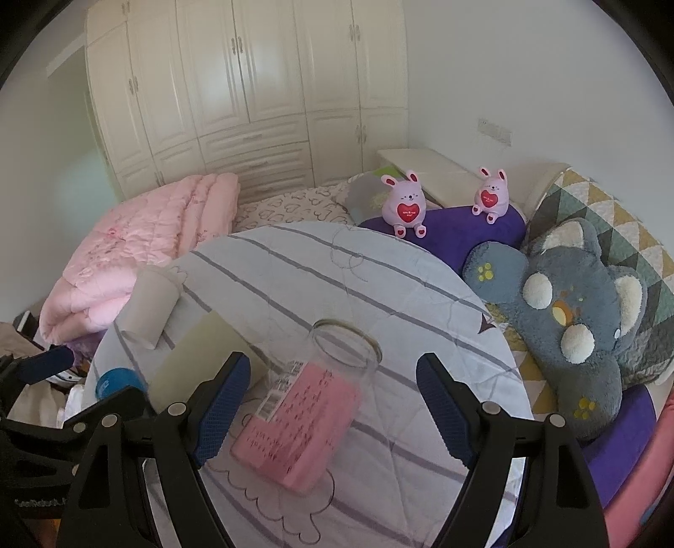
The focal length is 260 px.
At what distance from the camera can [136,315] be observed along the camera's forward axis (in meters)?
0.235

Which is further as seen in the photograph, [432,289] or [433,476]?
[432,289]

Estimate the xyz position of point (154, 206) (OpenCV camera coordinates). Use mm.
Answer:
(-848, -391, 982)

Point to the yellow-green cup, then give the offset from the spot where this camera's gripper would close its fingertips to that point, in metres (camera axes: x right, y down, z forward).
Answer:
(198,363), offset (-0.107, 0.022, 0.052)

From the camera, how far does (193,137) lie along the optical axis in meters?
1.385

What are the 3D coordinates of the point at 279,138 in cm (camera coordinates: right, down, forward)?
(-36.6, -104.0, 156.4)

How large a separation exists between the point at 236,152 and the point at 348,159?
82.7cm

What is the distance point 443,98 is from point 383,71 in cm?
53.6

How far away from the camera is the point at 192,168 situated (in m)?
1.531

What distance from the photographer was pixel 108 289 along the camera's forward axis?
63.3 cm

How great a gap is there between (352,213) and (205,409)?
1159mm

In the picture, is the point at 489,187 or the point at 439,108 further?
the point at 439,108

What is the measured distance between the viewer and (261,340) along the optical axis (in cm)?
26.3

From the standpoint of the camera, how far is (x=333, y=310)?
28.5 cm

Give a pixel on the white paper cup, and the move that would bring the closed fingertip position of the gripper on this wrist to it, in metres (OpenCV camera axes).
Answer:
[152,308], offset (-0.212, -0.014, 0.122)

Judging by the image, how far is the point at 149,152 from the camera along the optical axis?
134.0 centimetres

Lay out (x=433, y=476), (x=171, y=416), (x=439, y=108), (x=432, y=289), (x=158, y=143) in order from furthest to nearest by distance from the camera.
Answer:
(x=158, y=143) → (x=439, y=108) → (x=432, y=289) → (x=433, y=476) → (x=171, y=416)

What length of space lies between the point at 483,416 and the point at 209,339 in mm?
192

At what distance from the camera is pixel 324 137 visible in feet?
5.332

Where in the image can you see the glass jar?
(312,405)
